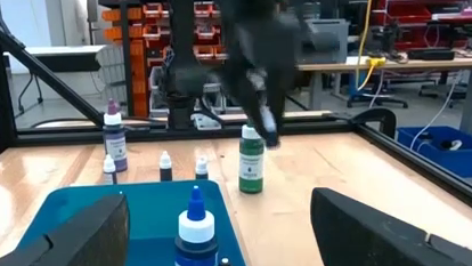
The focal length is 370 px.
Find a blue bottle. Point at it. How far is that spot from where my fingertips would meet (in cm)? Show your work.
Where the fingertips would meet: pixel (221, 201), depth ≈ 10.9 cm
Blue bottle: pixel (196, 241), depth ≈ 26.7 cm
Ahead = object depth - fingertip depth = 26.7 - 10.9 = 15.8 cm
Right of the fingertips ≈ -0.3 cm
Down from the fingertips ≈ 5.6 cm
Distance = sqrt(ahead^2 + right^2 + down^2) = sqrt(15.8^2 + (-0.3)^2 + 5.6^2) = 16.8 cm
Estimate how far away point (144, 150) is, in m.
0.733
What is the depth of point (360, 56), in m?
2.275
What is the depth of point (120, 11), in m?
2.424
